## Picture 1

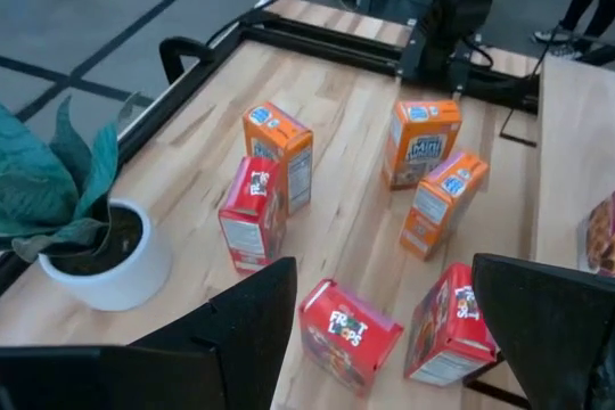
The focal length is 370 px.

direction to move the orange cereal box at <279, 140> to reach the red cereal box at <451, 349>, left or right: right
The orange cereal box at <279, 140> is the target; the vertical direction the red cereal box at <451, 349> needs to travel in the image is up.
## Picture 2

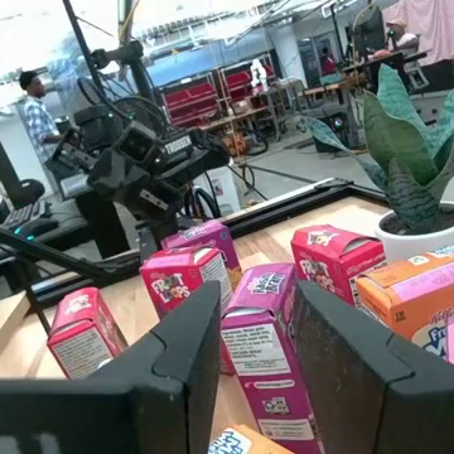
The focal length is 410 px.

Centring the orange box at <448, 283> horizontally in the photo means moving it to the left.
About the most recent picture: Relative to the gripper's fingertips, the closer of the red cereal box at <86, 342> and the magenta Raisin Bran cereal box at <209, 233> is the red cereal box.
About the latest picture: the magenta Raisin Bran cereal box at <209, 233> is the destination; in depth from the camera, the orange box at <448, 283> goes farther
